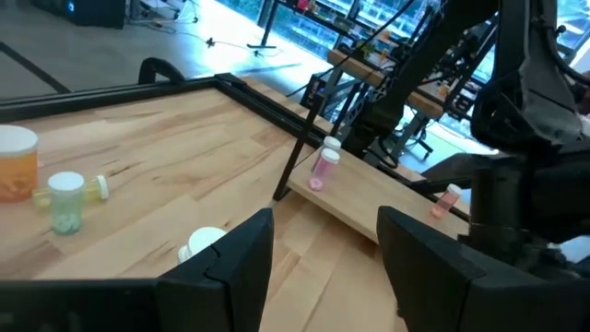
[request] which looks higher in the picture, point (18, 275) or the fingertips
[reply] The fingertips.
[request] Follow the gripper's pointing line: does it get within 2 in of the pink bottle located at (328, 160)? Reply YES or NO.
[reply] NO.
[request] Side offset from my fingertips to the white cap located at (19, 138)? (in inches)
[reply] left 10.9
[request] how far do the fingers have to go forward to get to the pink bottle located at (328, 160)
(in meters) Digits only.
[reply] 0.300
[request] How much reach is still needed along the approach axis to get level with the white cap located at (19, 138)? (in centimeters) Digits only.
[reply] 17.7
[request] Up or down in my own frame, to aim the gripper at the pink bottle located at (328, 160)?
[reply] down
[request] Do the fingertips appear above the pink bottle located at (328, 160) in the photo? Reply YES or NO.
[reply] NO.
